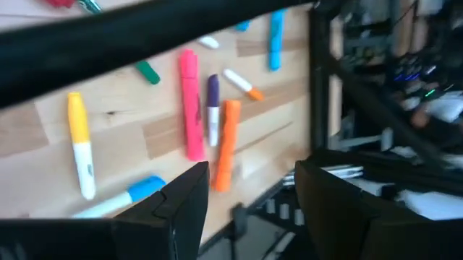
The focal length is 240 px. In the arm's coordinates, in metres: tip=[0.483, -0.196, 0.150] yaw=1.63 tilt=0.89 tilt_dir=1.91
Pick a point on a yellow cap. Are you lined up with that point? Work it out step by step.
Yellow cap: at (76, 107)
Where the gripper would land if lowered vertically: (112, 139)
Gap right in the image ~ -0.028 m
Gap up in the image ~ 0.029 m
Image right, in the arm's axes = (cos(yaw), sin(yaw)) = (cos(1.63), sin(1.63)) = (-0.059, 0.998)
Image up, in the arm's axes = (-sin(yaw), cos(yaw)) = (-0.998, -0.059)
Move = gap right * image right + gap up * image up = -0.028 * (-0.059, 0.998) + 0.029 * (-0.998, -0.059) = (-0.027, -0.030) m
Target = tip + move = (0.483, -0.196) + (-0.027, -0.030) = (0.456, -0.226) m
Length of the move = sqrt((-0.027)**2 + (-0.030)**2) = 0.040 m
Lined up (within 0.02 m)? 0.040 >= 0.02, so no
